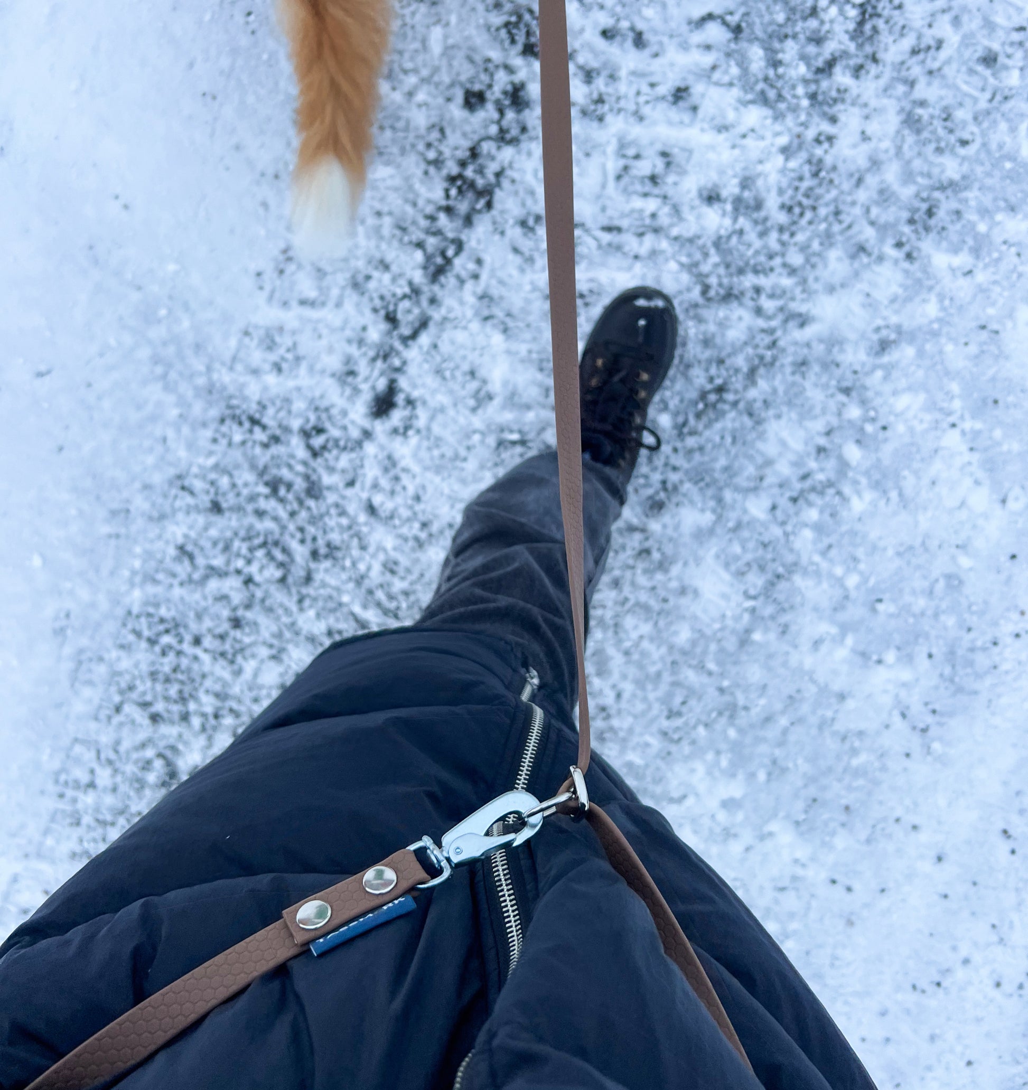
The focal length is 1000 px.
Q: Quick one: depth of the black boot at pixel (625, 375) (centimetres)?
A: about 112.5 cm
Q: In terms of distance to the camera, which is greater: the jacket zipper at pixel (501, 855) or the boot laces at pixel (619, 399)?
A: the boot laces
Q: Give the depth of the surface at (937, 539) relative to the camera. (Unit: centimetres)
A: about 110.4 cm
Q: At what distance from the camera does the surface at (220, 76) appear (centimetres)?
A: about 115.8 cm
